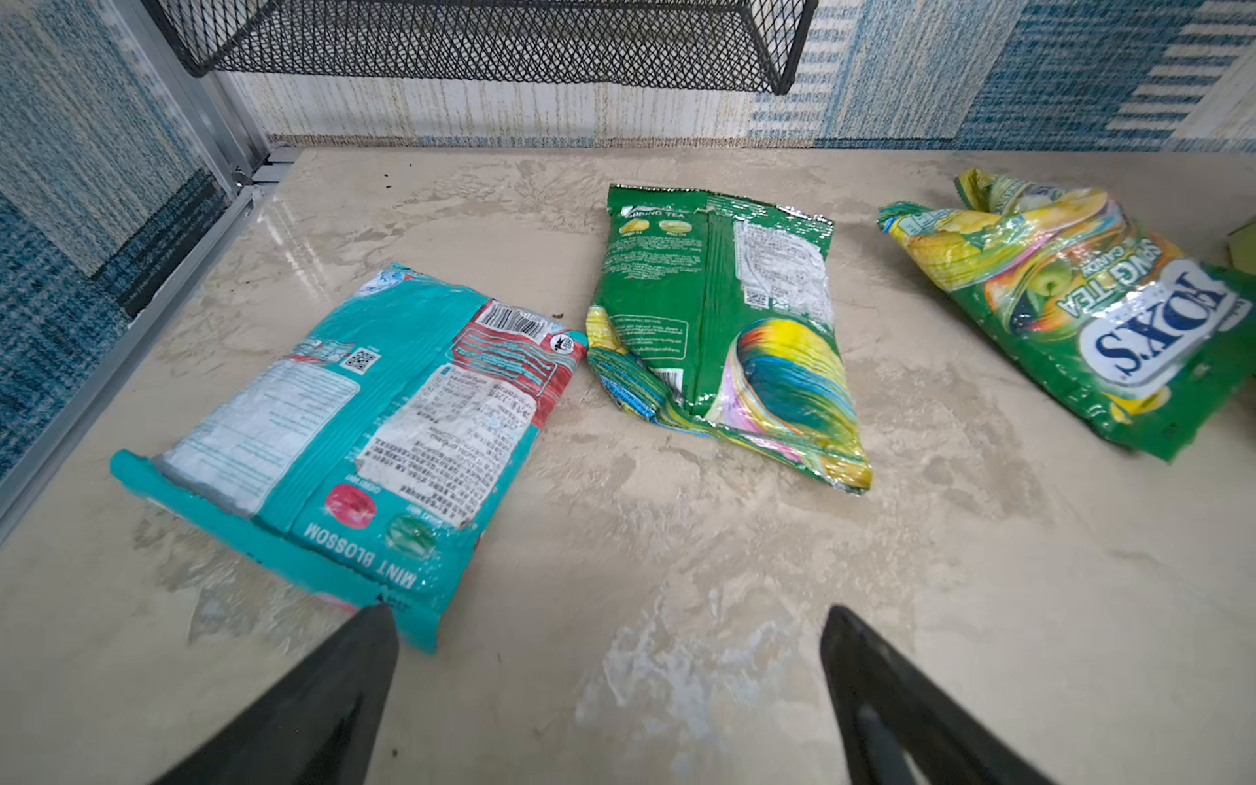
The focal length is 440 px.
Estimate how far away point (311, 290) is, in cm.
25.6
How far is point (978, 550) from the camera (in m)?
0.17
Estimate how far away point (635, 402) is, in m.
0.20
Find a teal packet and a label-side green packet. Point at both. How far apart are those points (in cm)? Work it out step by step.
Teal packet: pixel (350, 470), depth ~ 15.8 cm
Label-side green packet: pixel (713, 347), depth ~ 19.3 cm
Difference across the image ~ 14.5 cm
Depth difference = 19.3 - 15.8 = 3.5 cm
Distance = sqrt(difference across the image**2 + depth difference**2) = sqrt(14.5**2 + 3.5**2) = 14.9 cm
